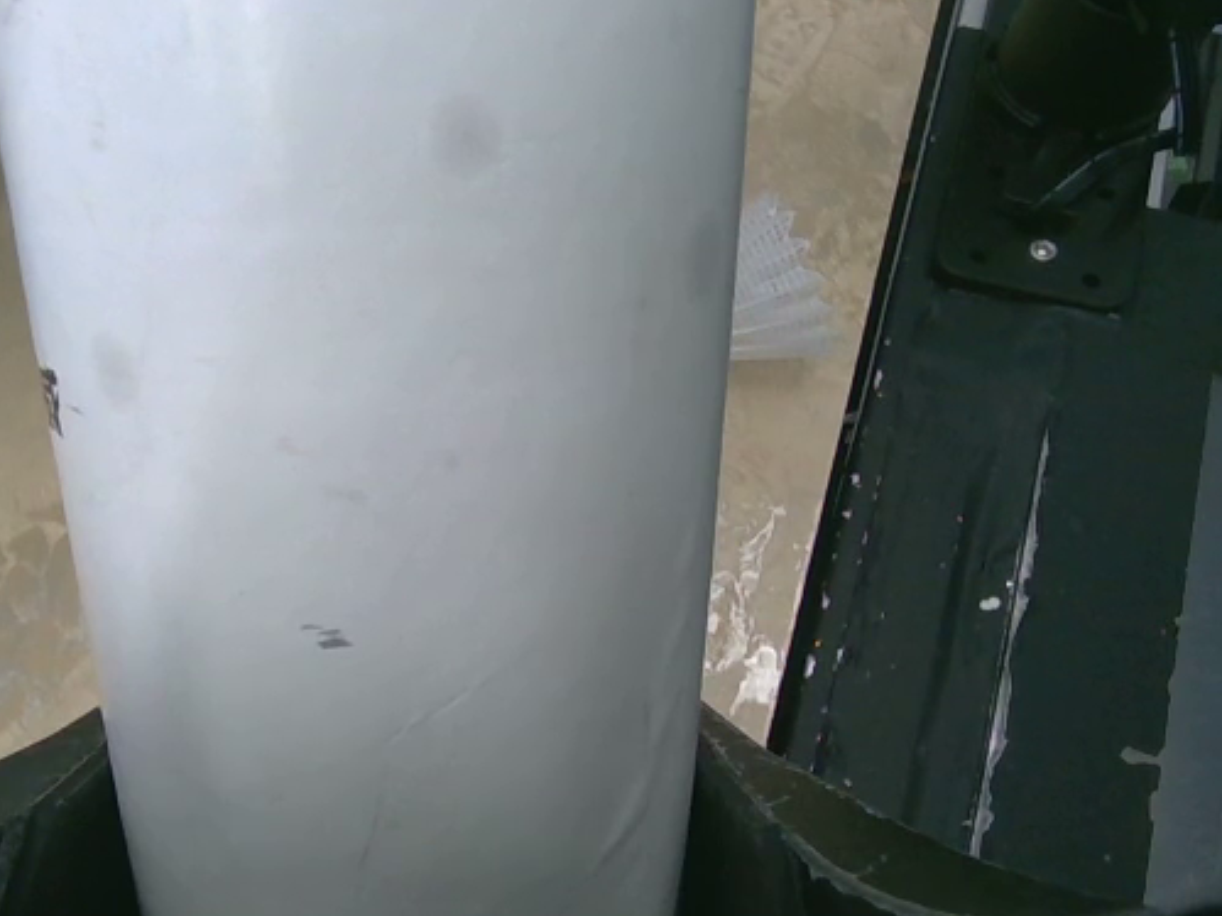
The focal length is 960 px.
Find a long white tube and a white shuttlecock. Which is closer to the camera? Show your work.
Long white tube: at (375, 204), depth ≈ 6.1 cm
White shuttlecock: at (779, 312), depth ≈ 37.2 cm
Depths: 6.1 < 37.2
Closer: long white tube
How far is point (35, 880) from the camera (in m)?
0.08
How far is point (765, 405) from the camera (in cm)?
36.0
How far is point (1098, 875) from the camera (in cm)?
29.0
